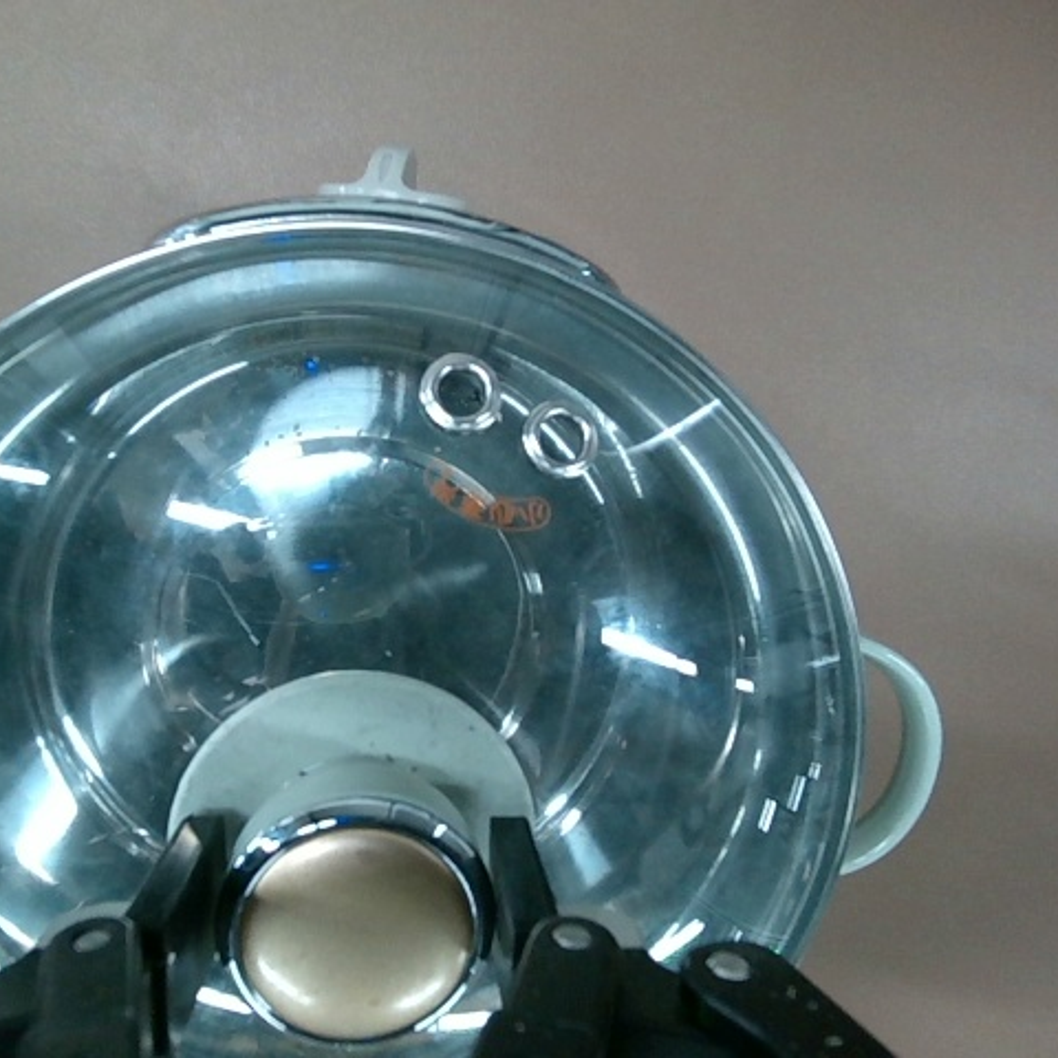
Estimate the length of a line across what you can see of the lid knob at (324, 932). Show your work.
Real size ≈ 3.8 cm
Endpoints: (232, 932), (477, 932)
Apparent size = 477 − 232 = 245 px
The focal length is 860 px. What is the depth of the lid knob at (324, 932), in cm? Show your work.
Distance from the camera = focal length × real size ÷ apparent size = 860 × 3.8 ÷ 245 = 13.3 cm
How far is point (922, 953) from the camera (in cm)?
37.6
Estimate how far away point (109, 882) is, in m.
0.190
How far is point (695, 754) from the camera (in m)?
0.194
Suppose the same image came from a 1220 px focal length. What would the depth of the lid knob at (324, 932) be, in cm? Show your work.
Distance from the camera = focal length × real size ÷ apparent size = 1220 × 3.8 ÷ 245 = 18.9 cm
